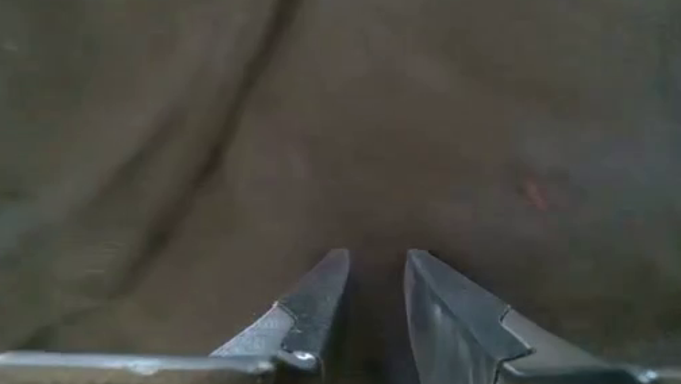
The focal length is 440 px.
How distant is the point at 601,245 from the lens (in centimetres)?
10.5

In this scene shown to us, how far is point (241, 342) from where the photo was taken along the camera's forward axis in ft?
0.202

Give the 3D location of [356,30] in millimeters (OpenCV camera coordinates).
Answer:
(4, -40, 110)

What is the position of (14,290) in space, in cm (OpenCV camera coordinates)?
(-8.8, 2.7, 11.4)

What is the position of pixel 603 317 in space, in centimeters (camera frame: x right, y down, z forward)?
(6.3, 3.0, 10.7)

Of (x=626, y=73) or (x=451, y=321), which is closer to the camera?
(x=451, y=321)

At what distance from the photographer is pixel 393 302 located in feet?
0.354

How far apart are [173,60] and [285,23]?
0.031 meters

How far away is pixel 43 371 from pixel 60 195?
96mm

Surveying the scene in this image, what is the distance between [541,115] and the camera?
10.7cm

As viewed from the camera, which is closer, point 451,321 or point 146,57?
point 451,321

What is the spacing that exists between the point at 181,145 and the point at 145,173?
0.012 m

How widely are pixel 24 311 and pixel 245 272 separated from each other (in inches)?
2.44

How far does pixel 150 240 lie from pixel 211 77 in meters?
0.045

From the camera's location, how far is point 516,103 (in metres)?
0.107

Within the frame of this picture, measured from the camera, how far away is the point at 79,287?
11.2 cm

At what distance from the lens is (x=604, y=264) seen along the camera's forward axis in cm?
10.5

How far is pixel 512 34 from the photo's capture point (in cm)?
10.6

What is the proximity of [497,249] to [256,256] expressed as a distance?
6.0cm

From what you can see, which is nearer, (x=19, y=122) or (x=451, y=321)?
(x=451, y=321)

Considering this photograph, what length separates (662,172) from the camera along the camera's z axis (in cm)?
10.2
